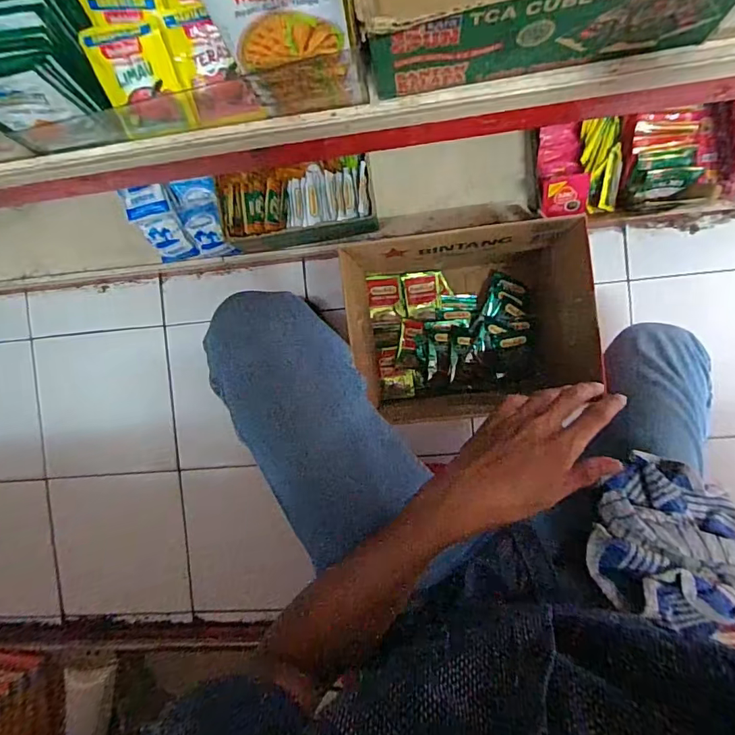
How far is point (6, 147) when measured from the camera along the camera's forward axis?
392 mm

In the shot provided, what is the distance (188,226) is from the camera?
78.7cm

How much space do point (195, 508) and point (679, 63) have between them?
1035 mm

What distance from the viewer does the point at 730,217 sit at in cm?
75.9

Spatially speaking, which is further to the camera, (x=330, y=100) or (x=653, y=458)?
(x=653, y=458)

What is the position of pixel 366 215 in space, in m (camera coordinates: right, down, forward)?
(-0.002, -0.243, 0.722)

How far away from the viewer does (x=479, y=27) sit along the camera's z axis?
0.995ft

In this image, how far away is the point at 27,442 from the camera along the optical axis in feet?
4.225

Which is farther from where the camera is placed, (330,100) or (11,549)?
(11,549)

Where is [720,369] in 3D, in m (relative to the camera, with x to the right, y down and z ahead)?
(0.665, 0.004, 0.850)

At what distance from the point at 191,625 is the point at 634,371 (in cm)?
97.6

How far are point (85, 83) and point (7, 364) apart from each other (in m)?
1.159

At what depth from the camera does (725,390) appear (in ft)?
2.802

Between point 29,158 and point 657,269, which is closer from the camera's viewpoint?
point 29,158

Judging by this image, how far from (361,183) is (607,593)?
0.623 meters

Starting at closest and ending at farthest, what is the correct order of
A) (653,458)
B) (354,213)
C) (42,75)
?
(42,75)
(653,458)
(354,213)

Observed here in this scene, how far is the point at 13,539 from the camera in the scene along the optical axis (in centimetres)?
110.5

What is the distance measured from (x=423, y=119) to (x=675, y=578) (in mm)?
466

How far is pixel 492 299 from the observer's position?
81.9 cm

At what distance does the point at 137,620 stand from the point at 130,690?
0.123 meters

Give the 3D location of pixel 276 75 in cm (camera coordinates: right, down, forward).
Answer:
(-6.7, -21.4, 33.1)

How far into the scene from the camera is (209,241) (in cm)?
79.4

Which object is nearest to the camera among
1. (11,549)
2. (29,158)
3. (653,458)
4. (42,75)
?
(42,75)
